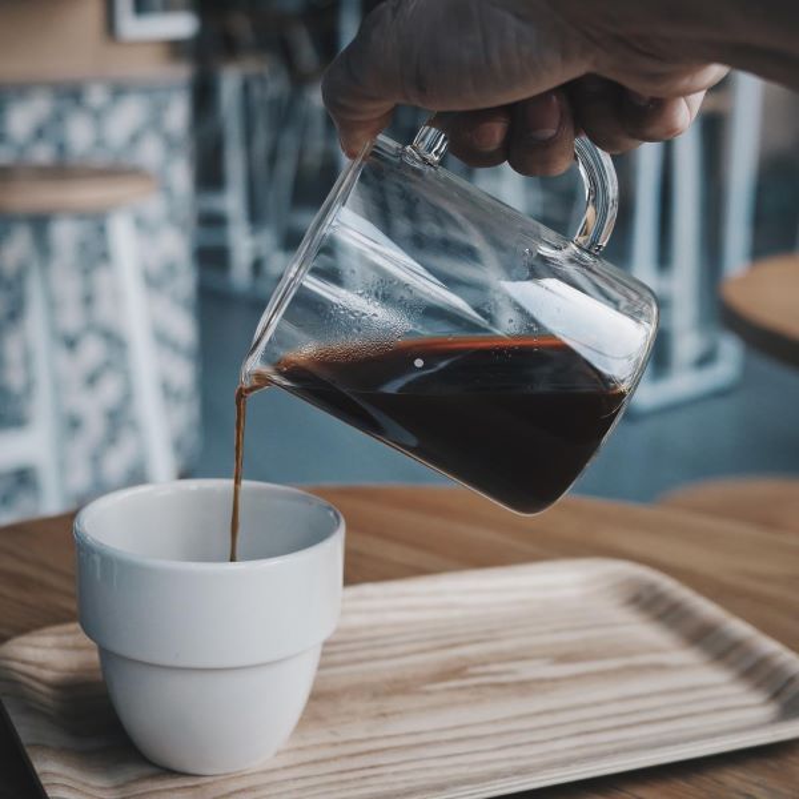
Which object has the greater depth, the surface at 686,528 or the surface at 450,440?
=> The surface at 686,528.
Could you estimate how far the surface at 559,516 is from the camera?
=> 83.4cm.
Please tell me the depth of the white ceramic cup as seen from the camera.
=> 56.3cm.
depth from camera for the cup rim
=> 56.1cm.
